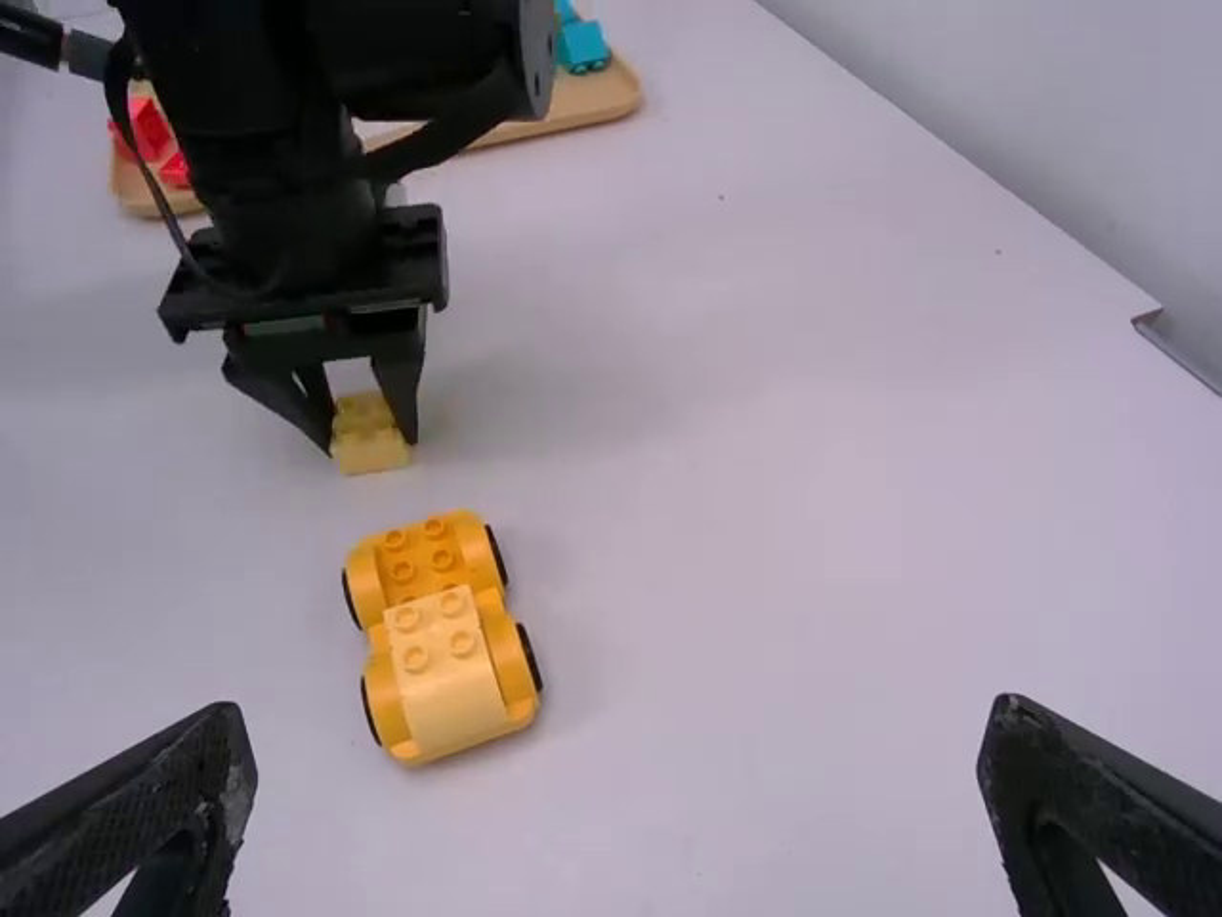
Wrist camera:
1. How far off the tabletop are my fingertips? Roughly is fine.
7 inches
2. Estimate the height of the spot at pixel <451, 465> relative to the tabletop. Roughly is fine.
0 inches
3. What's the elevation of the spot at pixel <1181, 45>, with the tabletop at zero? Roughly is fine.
4 inches
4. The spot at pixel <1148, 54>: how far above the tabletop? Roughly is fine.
3 inches
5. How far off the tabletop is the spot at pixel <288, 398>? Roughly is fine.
2 inches
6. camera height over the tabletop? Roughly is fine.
11 inches
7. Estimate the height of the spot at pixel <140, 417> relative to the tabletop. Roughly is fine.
0 inches
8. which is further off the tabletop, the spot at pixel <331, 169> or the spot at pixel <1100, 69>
the spot at pixel <331, 169>
